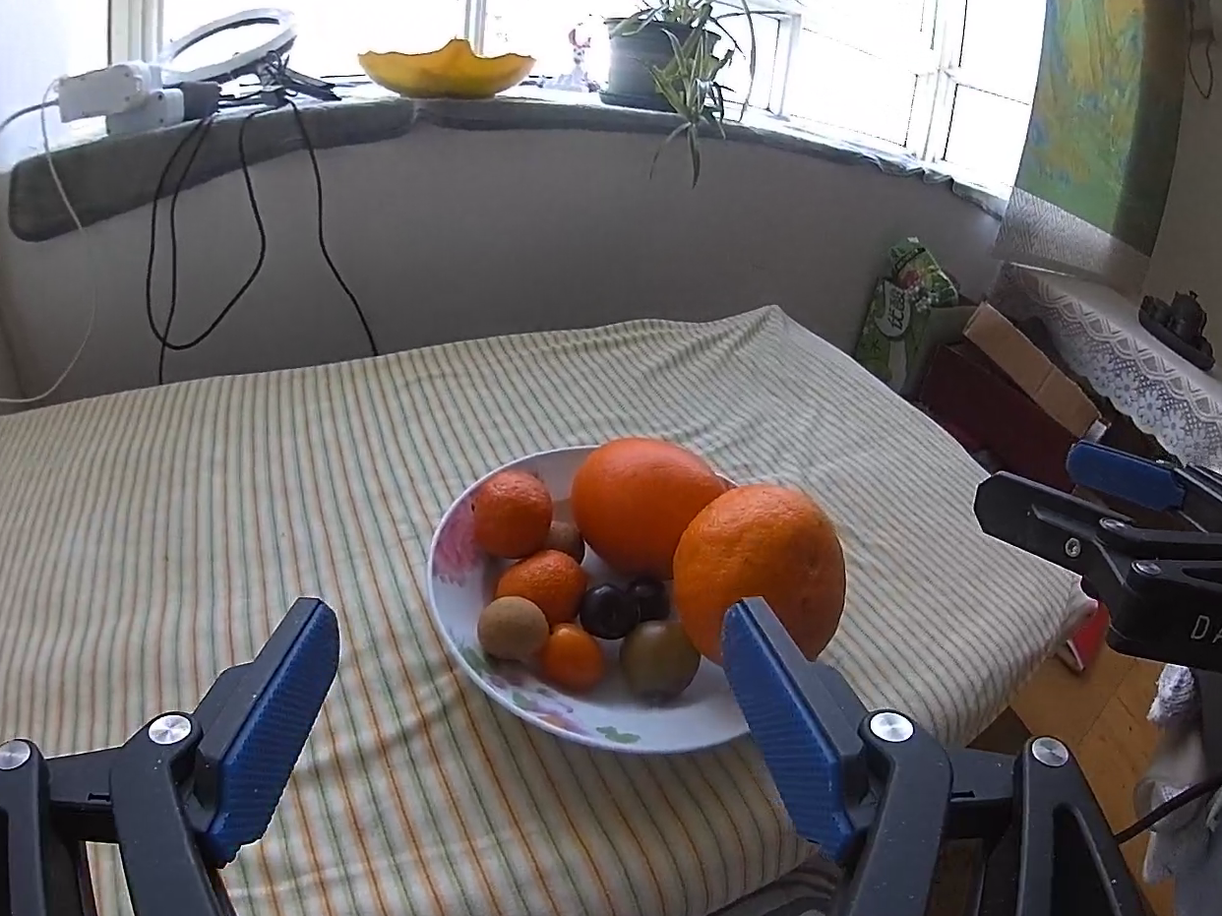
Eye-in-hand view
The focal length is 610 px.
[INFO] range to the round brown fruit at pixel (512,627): 22.0cm
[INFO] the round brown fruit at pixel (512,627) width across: 2.7cm
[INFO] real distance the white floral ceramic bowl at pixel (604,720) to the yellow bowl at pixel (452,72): 55.5cm
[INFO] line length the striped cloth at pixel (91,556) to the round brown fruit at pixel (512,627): 24.9cm
